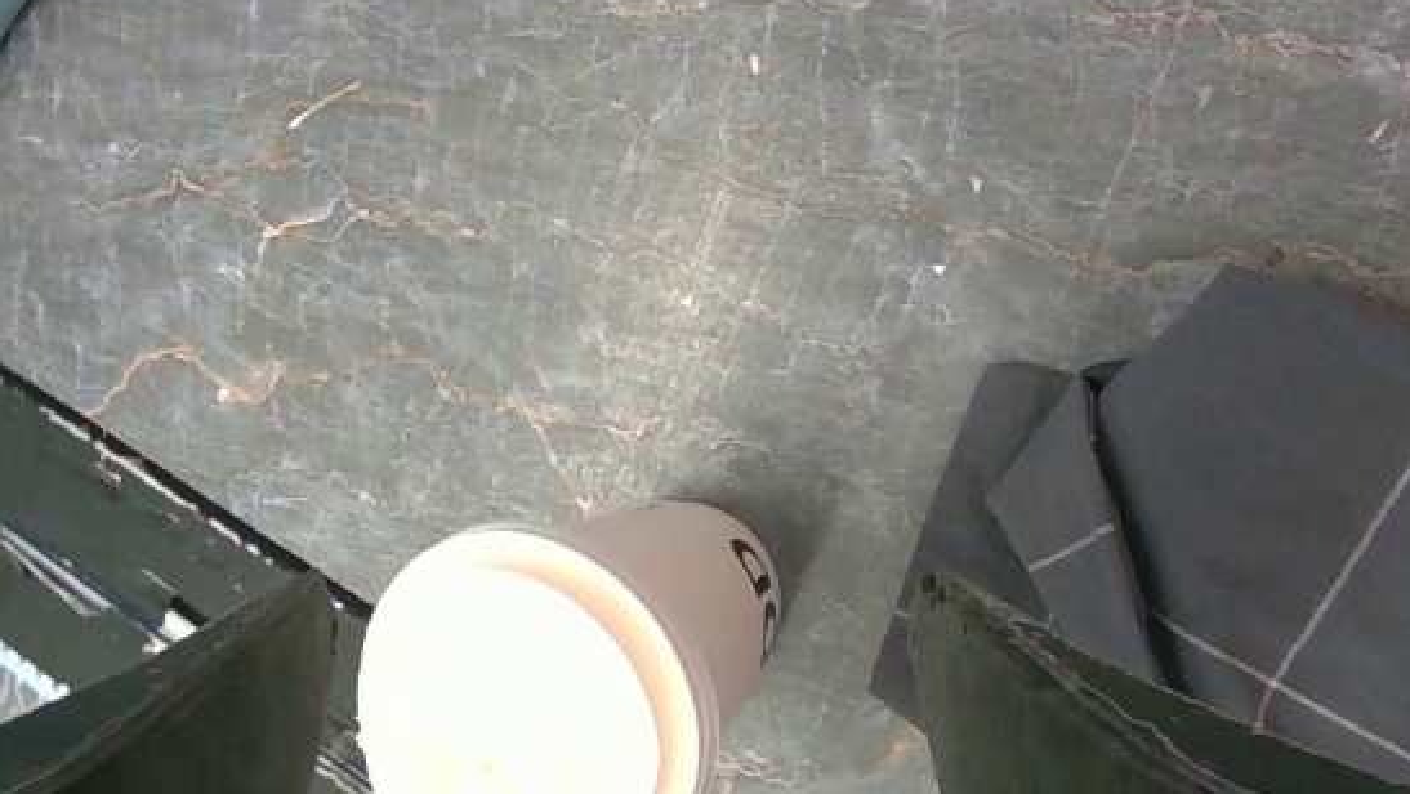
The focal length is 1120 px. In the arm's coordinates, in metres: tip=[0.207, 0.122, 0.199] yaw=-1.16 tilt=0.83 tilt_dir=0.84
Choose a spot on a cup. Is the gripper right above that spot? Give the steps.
Cup: at (565, 638)
Spot straight below the gripper: (897, 437)
Offset right in the image ≈ -0.047 m
Offset up in the image ≈ -0.033 m
Image right, in the arm's axes = (cos(yaw), sin(yaw)) = (cos(-1.16), sin(-1.16)) = (0.399, -0.917)
Image up, in the arm's axes = (-sin(yaw), cos(yaw)) = (0.917, 0.399)
Move = offset right * image right + offset up * image up = -0.047 * (0.399, -0.917) + (-0.033) * (0.917, 0.399) = (-0.049, 0.030) m
New position = tip + move = (0.207, 0.122) + (-0.049, 0.030) = (0.158, 0.152) m
Distance to move = sqrt((-0.049)^2 + 0.030^2) = 0.057 m
Lined up (within 0.02 m)? 0.057 >= 0.02, so no
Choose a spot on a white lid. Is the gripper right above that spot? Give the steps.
White lid: at (503, 707)
Spot straight below the gripper: (897, 437)
Offset right in the image ≈ -0.064 m
Offset up in the image ≈ -0.053 m
Image right, in the arm's axes = (cos(yaw), sin(yaw)) = (cos(-1.16), sin(-1.16)) = (0.399, -0.917)
Image up, in the arm's axes = (-sin(yaw), cos(yaw)) = (0.917, 0.399)
Move = offset right * image right + offset up * image up = -0.064 * (0.399, -0.917) + (-0.053) * (0.917, 0.399) = (-0.074, 0.038) m
New position = tip + move = (0.207, 0.122) + (-0.074, 0.038) = (0.133, 0.160) m
Distance to move = sqrt((-0.074)^2 + 0.038^2) = 0.083 m
Lined up (within 0.02 m)? 0.083 >= 0.02, so no
